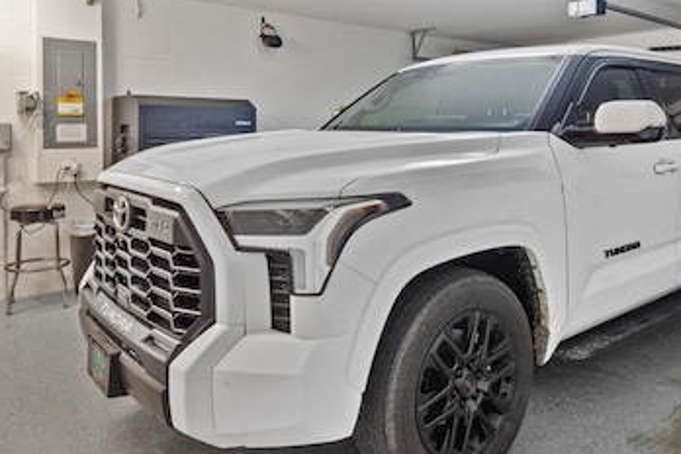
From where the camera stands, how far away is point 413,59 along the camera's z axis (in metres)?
7.90

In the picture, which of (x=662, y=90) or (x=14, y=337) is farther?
(x=14, y=337)

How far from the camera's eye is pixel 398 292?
5.94 feet

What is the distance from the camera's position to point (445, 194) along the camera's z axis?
6.20 feet

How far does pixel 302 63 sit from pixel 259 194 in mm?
5426

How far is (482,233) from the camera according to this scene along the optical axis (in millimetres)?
1977

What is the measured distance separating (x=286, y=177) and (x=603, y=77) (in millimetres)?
1820

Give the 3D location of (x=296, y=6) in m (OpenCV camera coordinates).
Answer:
(-0.47, -2.43, 6.15)

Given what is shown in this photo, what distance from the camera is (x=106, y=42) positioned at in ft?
18.0

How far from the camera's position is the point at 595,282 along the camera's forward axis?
241 cm

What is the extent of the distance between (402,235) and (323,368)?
453 mm

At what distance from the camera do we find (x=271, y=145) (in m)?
2.12

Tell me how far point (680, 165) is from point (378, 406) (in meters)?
2.06

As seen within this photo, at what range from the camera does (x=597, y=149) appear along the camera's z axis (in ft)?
7.85

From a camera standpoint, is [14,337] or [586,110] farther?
[14,337]

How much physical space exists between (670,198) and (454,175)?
1521mm

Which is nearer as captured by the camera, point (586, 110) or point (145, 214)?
point (145, 214)

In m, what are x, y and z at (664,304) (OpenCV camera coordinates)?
(1.69, 0.40, 2.90)

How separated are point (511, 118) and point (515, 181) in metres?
0.47

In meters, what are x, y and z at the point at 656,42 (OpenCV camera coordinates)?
(4.26, -2.49, 7.17)

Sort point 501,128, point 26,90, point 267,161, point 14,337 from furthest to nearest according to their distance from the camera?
point 26,90
point 14,337
point 501,128
point 267,161

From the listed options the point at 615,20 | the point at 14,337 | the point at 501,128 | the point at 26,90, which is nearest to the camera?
the point at 501,128
